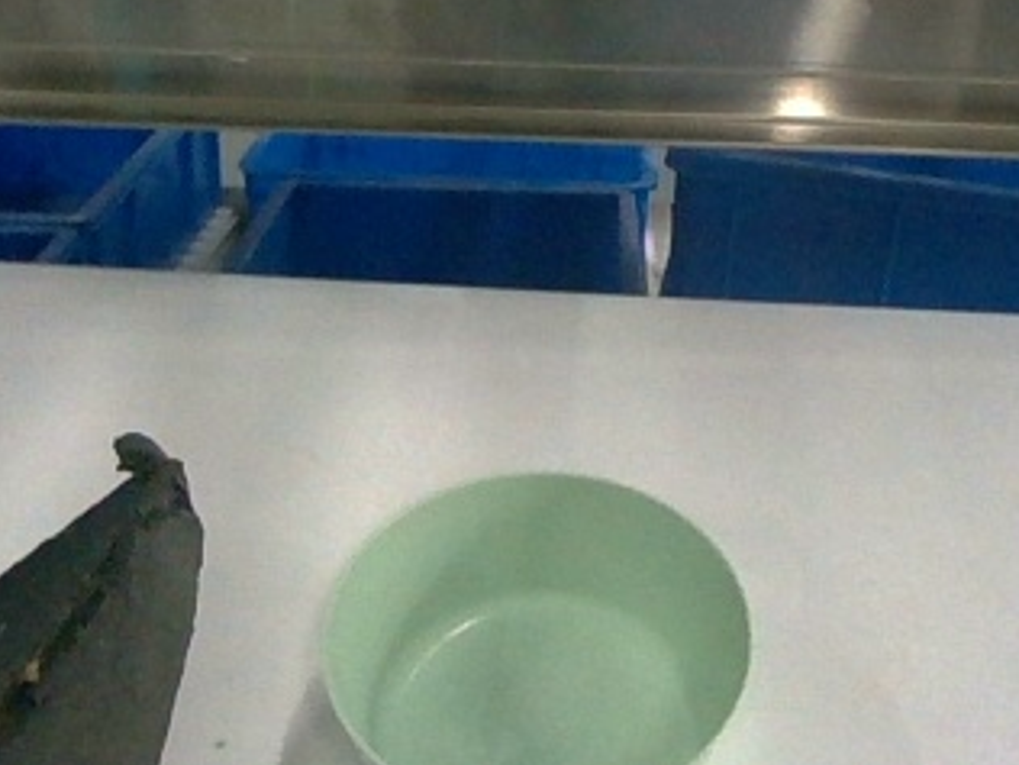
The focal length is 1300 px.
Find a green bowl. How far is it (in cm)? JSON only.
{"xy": [540, 637], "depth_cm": 41.0}
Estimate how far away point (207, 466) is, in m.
0.48
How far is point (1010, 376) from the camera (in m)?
0.56
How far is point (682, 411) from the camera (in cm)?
51.6
